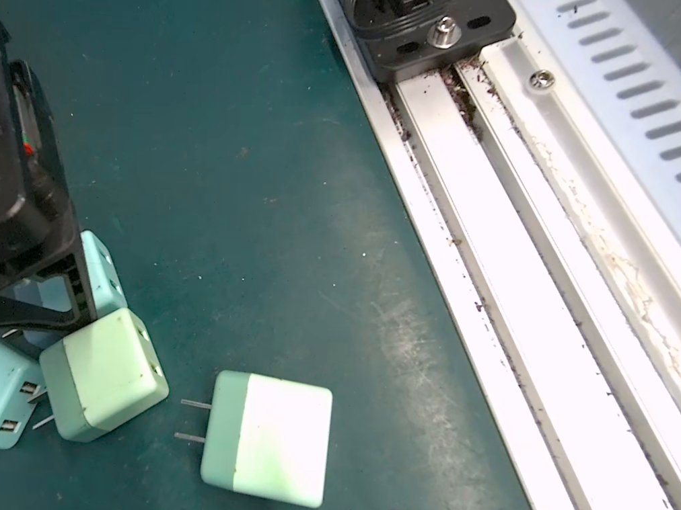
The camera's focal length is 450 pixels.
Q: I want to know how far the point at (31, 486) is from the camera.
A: 17.4 cm
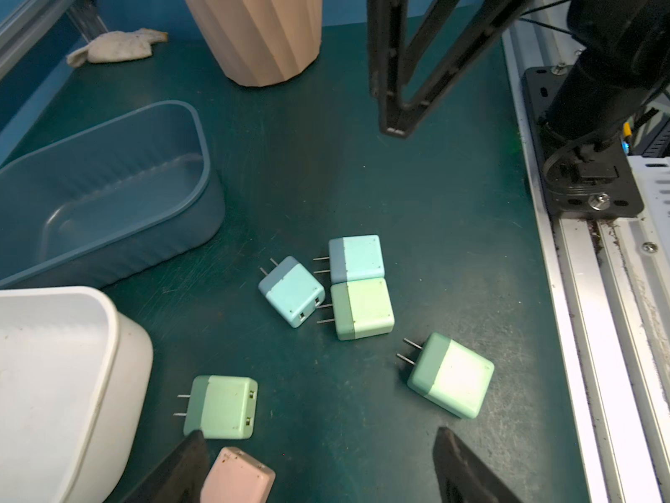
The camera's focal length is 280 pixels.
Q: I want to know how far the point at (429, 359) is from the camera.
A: 19.6 cm
